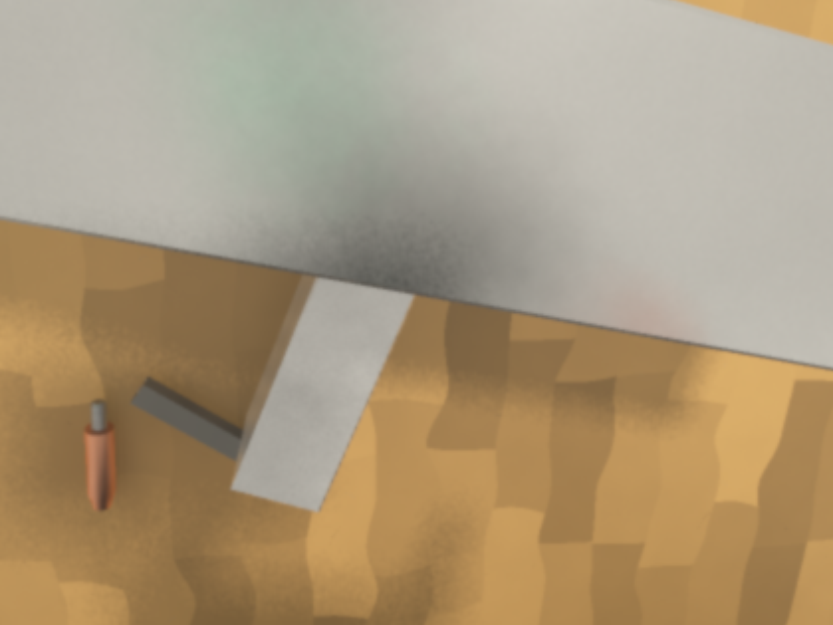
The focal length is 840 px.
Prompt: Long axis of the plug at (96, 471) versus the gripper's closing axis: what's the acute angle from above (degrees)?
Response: 83

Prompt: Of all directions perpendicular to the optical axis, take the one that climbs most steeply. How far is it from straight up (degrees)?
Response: 65

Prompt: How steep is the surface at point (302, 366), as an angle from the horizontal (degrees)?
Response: 0

